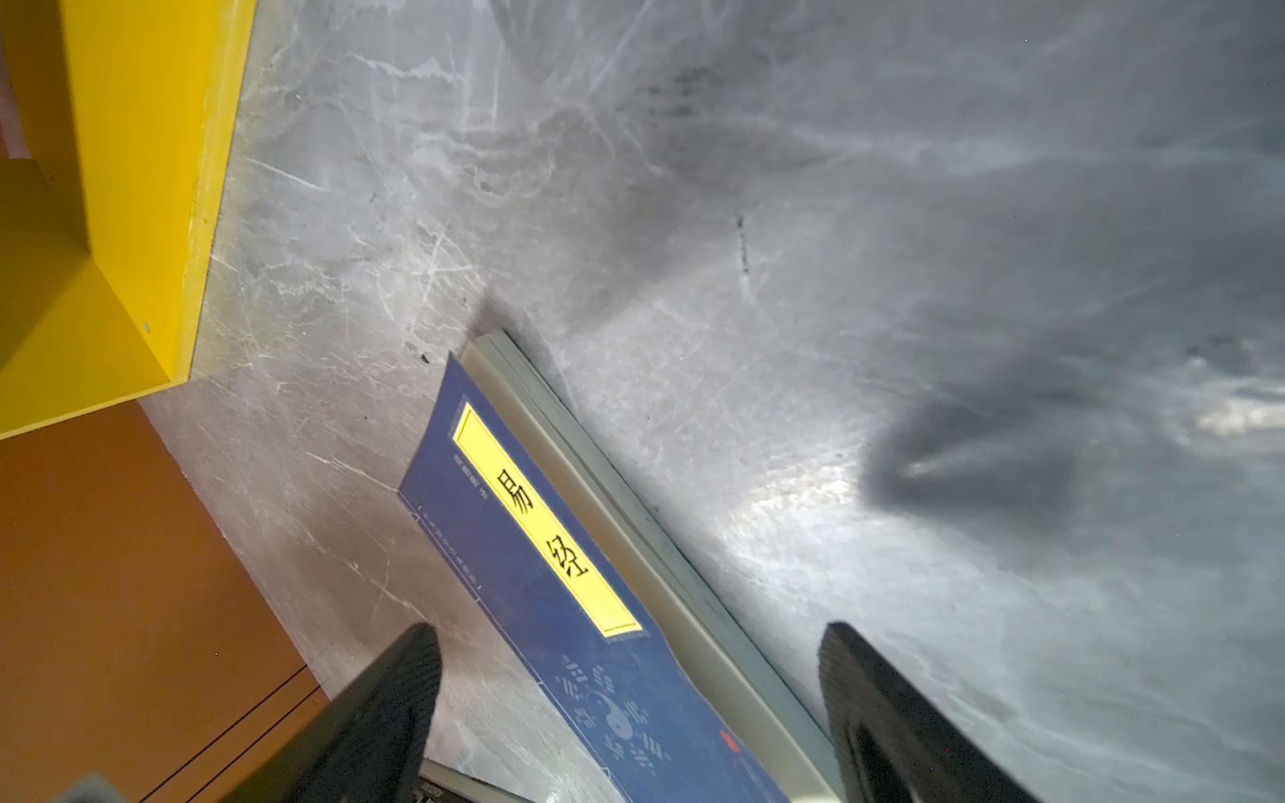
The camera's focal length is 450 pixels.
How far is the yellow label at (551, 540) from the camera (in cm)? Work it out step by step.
True size ≈ 9.2 cm
Edge pixels: (459, 420), (623, 633)
Size in the image = sqrt((623 - 459)^2 + (633 - 420)^2) = 269 px
Depth = focal length * true size / size in the image = 450 * 9.2 / 269 = 15.4 cm
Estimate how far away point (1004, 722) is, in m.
0.11
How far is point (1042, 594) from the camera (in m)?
0.10
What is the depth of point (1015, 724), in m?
0.11
